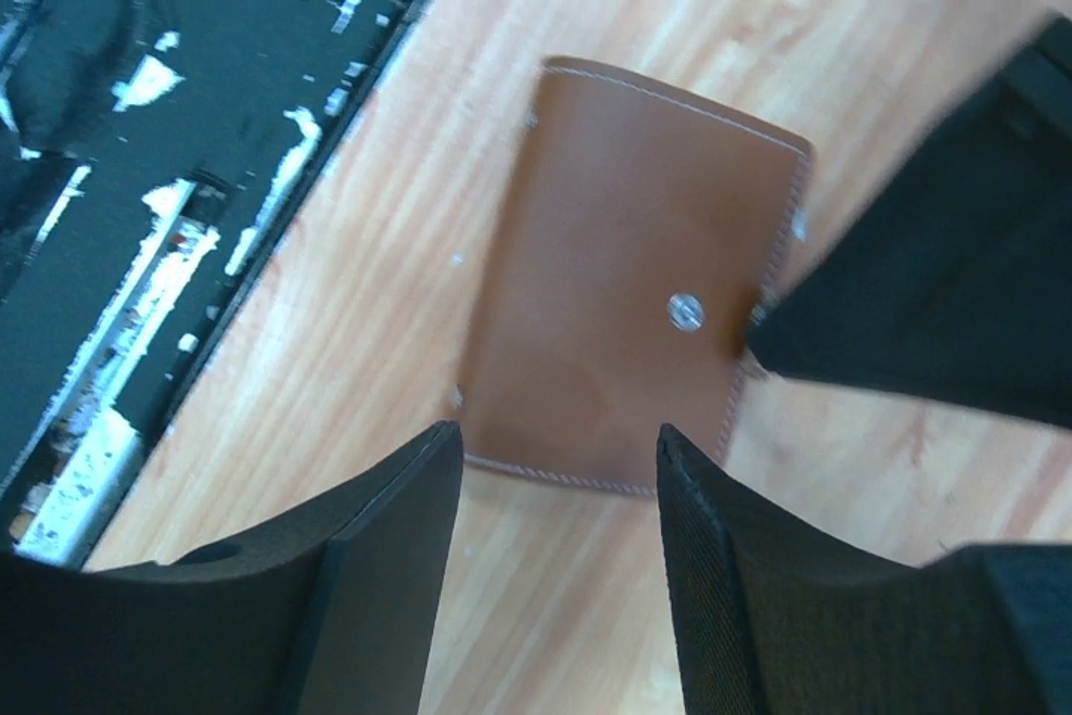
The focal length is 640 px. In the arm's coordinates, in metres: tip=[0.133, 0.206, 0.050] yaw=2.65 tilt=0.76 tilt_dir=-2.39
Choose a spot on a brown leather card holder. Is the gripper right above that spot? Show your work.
Brown leather card holder: at (642, 237)
Spot straight below the gripper: (525, 408)
Gap right in the picture: about 0.032 m
Gap up in the picture: about 0.047 m
Picture right, in the arm's axes = (cos(yaw), sin(yaw)) = (cos(2.65), sin(2.65)) = (-0.882, 0.472)
Picture up, in the arm's axes = (-sin(yaw), cos(yaw)) = (-0.472, -0.882)
Move = gap right * picture right + gap up * picture up = 0.032 * (-0.882, 0.472) + 0.047 * (-0.472, -0.882) = (-0.050, -0.026) m
Target = tip + move = (0.133, 0.206) + (-0.050, -0.026) = (0.083, 0.180) m
Length of the move = sqrt((-0.050)^2 + (-0.026)^2) = 0.056 m
Lined up (within 0.02 m)? 0.056 >= 0.02, so no
